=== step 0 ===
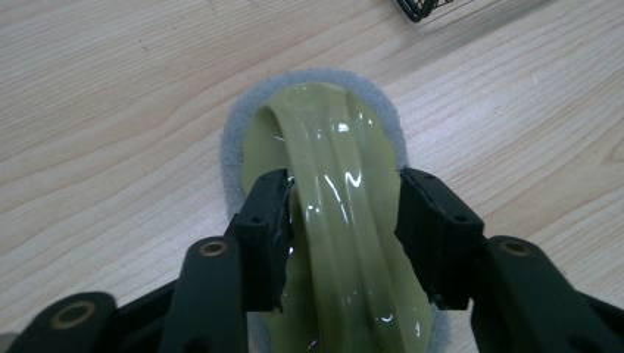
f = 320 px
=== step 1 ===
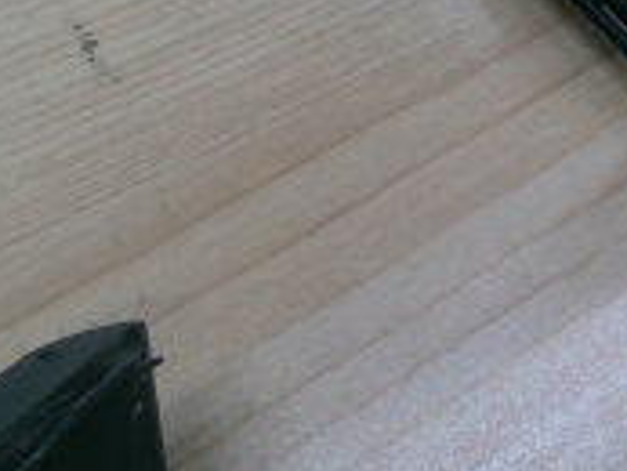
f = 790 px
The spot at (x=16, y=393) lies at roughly 71 mm from the camera.
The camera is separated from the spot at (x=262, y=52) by 137 mm.
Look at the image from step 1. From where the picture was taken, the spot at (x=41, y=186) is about 129 mm away.
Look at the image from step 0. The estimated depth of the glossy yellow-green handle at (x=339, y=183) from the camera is 100 mm.
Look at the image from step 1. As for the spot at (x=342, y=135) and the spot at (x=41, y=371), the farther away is the spot at (x=342, y=135).
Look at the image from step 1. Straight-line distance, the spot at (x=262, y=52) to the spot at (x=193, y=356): 55 mm.
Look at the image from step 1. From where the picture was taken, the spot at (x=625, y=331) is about 100 mm away.
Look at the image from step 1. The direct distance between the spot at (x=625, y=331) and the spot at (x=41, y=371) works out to 70 mm.
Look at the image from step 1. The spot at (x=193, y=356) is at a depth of 110 mm.
